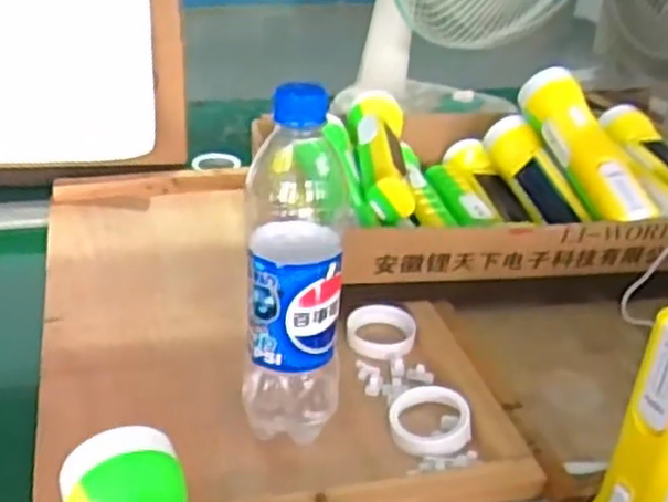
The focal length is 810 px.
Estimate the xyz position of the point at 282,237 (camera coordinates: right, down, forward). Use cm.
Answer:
(-3.1, -0.8, 48.2)

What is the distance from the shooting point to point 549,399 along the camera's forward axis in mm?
584

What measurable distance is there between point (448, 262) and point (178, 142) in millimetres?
335

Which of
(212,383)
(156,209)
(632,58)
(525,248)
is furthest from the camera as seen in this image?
(632,58)

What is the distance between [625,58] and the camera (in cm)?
123.6

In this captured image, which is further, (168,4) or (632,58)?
(632,58)

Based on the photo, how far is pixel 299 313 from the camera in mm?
480

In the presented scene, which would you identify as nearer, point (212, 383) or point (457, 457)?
point (457, 457)

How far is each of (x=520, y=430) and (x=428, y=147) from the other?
1.247 ft

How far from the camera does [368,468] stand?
0.53 m

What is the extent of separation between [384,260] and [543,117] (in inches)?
8.91

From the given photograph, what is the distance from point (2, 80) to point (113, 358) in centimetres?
34.2

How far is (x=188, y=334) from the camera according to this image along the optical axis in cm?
63.6

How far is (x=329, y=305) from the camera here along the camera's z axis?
49.1cm

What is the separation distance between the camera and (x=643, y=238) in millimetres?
671

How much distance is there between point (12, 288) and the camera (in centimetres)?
91.3

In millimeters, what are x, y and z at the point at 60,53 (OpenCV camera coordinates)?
(-266, -192, 781)

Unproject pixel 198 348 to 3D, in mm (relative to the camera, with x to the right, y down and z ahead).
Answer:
(-104, 75, 622)

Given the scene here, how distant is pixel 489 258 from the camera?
648mm

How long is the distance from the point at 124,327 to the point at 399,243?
0.741 feet

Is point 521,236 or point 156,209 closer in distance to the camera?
point 521,236

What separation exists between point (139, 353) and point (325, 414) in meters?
0.16

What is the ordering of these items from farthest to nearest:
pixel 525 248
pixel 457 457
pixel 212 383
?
pixel 525 248 → pixel 212 383 → pixel 457 457
